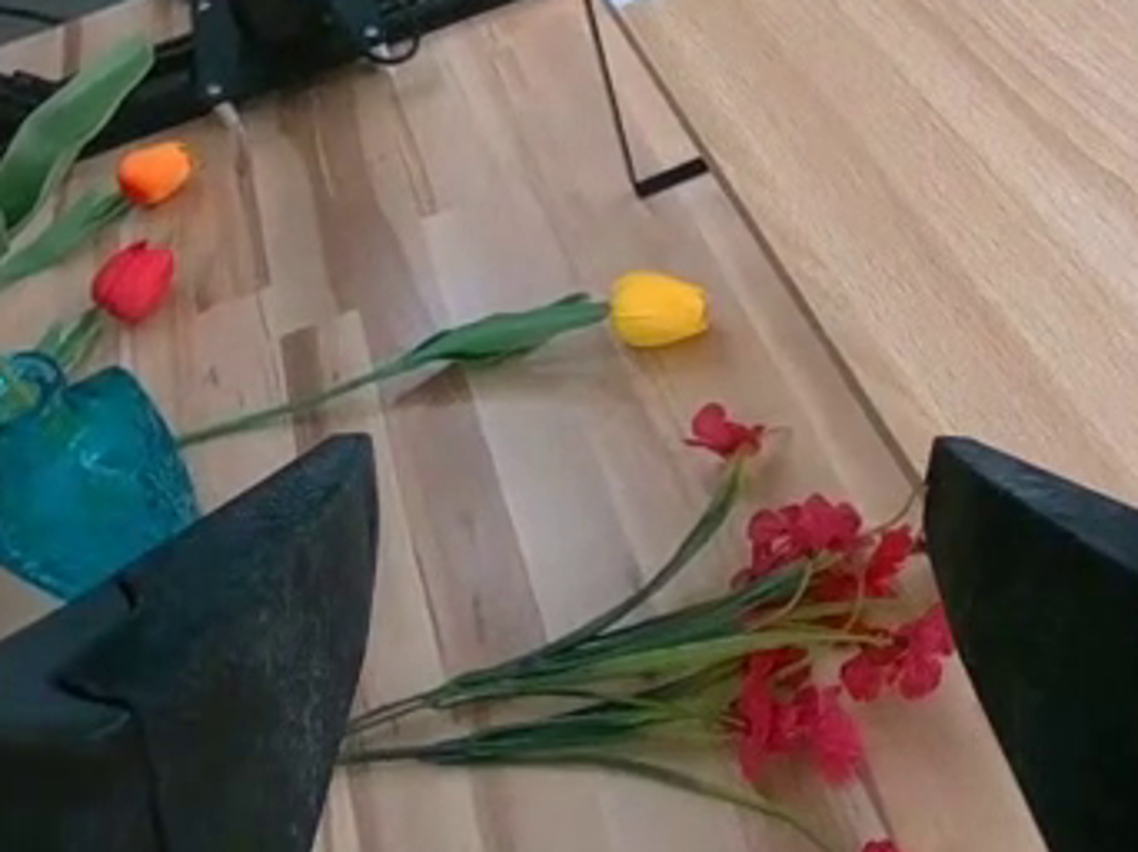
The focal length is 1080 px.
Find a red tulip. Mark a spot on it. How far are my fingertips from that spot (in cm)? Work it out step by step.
Where the fingertips would meet: at (671, 475), depth ≈ 10.9 cm
Red tulip: at (134, 274), depth ≈ 58.7 cm
Ahead = object depth − fingertip depth = 58.7 − 10.9 = 47.8 cm
Right of the fingertips ≈ -24.6 cm
Down from the fingertips ≈ -2.8 cm
Total distance = √(ahead² + right² + down²) = √(47.8² + (-24.6)² + (-2.8)²) = 53.8 cm
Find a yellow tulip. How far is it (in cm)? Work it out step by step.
Location: (660, 304)
Opposite edges: (613, 311), (707, 311)
Apparent size = 707 − 613 = 94 px
True size ≈ 4.2 cm
Depth = focal length × true size ÷ apparent size = 1080 × 4.2 ÷ 94 = 48.3 cm
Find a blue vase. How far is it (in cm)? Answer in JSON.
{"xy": [84, 484], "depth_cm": 41.3}
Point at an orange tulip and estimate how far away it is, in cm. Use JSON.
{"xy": [158, 168], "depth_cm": 65.4}
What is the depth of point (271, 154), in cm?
67.6
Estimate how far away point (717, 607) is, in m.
0.395
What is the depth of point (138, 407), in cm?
44.2
